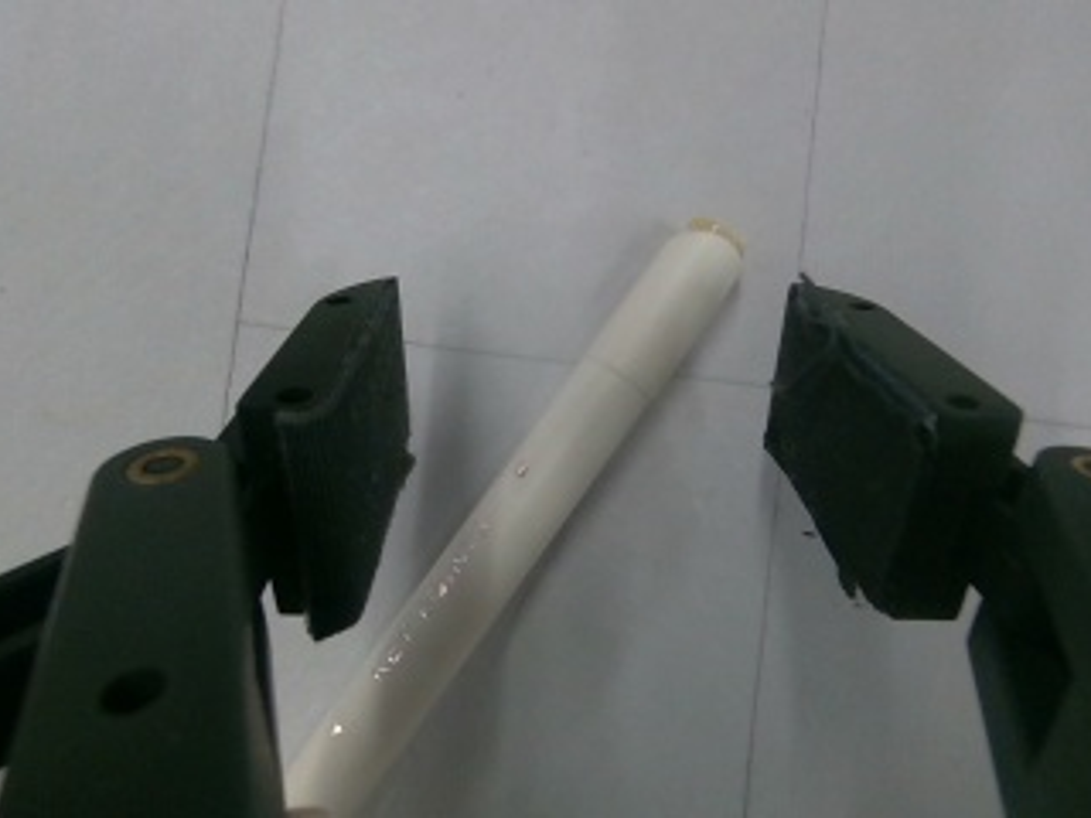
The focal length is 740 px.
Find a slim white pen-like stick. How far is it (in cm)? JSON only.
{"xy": [625, 369], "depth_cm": 12.1}
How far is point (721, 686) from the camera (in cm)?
12.2
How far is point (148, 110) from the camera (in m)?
0.126
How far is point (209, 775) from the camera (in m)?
0.047
